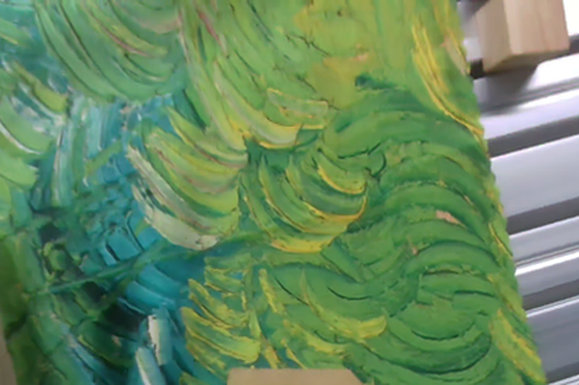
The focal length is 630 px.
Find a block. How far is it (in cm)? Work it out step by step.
Position in the image: (522, 25)
Opposite edges: (479, 37), (565, 24)
Span in pixels = √((565 − 479)² + (37 − 24)²) = 87 px
Real span ≈ 3.9 cm
Depth = focal length × real span ÷ span in pixels = 630 × 3.9 ÷ 87 = 28.2 cm
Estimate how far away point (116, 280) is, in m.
0.290
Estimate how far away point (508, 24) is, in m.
0.288
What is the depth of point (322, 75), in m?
0.303
